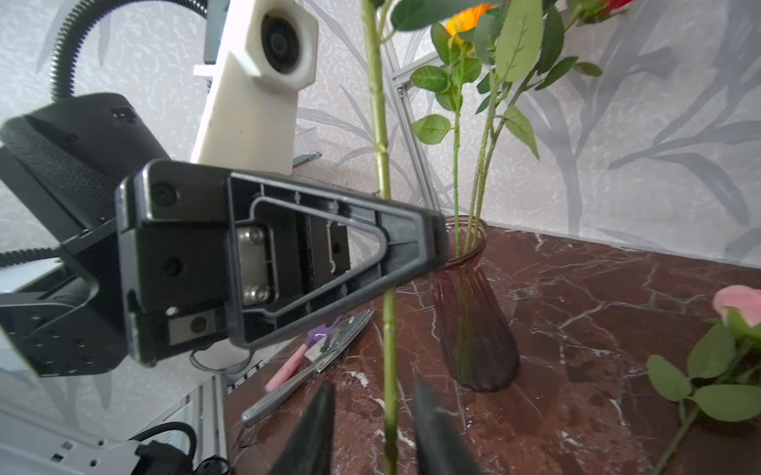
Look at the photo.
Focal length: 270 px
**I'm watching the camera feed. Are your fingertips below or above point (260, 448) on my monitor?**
Above

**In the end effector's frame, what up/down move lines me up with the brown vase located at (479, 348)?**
Down: 18.4 cm

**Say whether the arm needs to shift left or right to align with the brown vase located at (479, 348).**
Right

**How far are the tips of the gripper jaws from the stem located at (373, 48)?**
10.9 cm

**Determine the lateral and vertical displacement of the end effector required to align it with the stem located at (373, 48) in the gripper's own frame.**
Right: 0.3 cm; up: 10.0 cm

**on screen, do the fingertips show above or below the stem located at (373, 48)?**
Below

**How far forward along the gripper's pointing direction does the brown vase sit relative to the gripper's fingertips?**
18.4 cm

